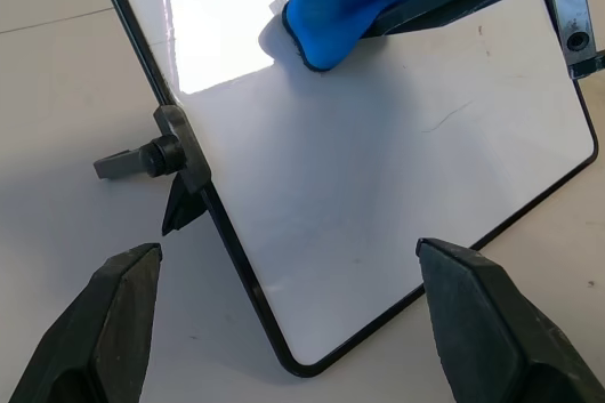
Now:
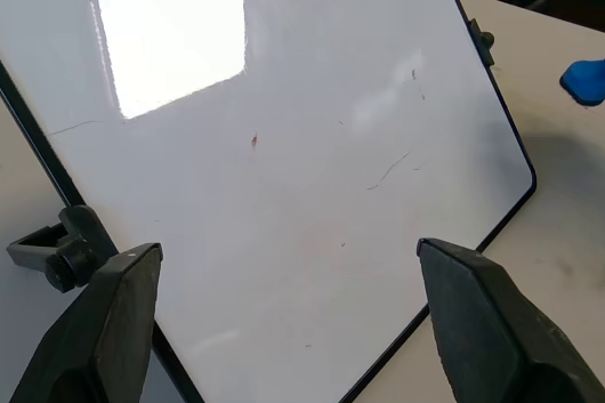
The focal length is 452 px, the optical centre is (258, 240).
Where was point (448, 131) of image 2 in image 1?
[508, 88]
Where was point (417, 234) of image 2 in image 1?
[466, 181]
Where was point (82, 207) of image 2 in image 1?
[174, 106]
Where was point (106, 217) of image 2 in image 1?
[192, 120]
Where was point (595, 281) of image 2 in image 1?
out of view
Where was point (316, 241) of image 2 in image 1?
[370, 171]
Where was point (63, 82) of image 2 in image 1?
[165, 1]
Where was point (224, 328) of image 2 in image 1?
[282, 232]
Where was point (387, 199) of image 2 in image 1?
[441, 143]
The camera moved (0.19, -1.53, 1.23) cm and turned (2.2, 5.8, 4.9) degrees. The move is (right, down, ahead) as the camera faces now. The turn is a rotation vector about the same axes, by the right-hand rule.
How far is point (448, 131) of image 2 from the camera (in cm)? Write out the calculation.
Match in image 1: (508, 88)
Lens distortion: small
Without the rotation = (508, 88) rotated by (-2.2, -5.8, -4.9) degrees = (437, 96)
Parallax in y = 96 − 131 = -35 px
Pixels from centre = 96 − 240 = -144 px
Depth = (focal length × move down − pixels from centre × move ahead) / parallax = (452 × (-1.53) − (-144) × 1.23) / (-35) = (-691.56 − (-177.12)) / (-35) = -514.44 / (-35) = 14.7 cm
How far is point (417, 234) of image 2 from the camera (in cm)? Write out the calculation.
Match in image 1: (466, 181)
Lens distortion: small
Without the rotation = (466, 181) rotated by (-2.2, -5.8, -4.9) degrees = (407, 186)
Parallax in y = 186 − 234 = -48 px
Pixels from centre = 186 − 240 = -54 px
Depth = (focal length × move down − pixels from centre × move ahead) / parallax = (452 × (-1.53) − (-54) × 1.23) / (-48) = (-691.56 − (-66.42)) / (-48) = -625.14 / (-48) = 13.0 cm
